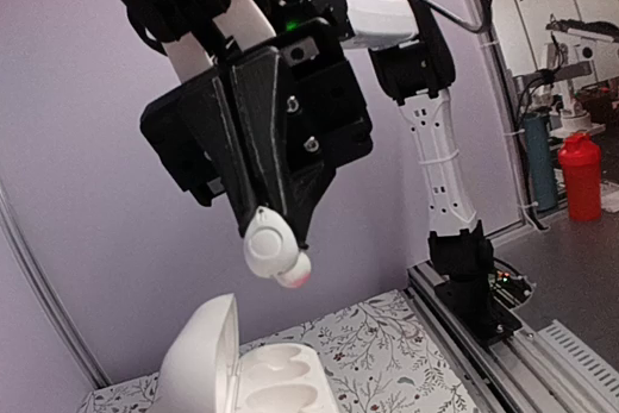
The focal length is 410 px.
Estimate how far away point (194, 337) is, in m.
0.091
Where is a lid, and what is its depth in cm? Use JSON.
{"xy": [579, 152], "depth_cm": 62.6}
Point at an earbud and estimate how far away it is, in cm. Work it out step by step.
Location: (274, 255)
Endpoints: (249, 266), (295, 237)
Span in the image = sqrt((295 - 249)**2 + (266 - 237)**2) = 54 px
Actual span ~ 1.6 cm
Depth = focal length * actual span / span in the image = 410 * 1.6 / 54 = 12.1 cm
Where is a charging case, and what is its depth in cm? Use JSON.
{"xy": [261, 406], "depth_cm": 8.6}
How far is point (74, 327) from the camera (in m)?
0.812
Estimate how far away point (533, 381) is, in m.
0.410
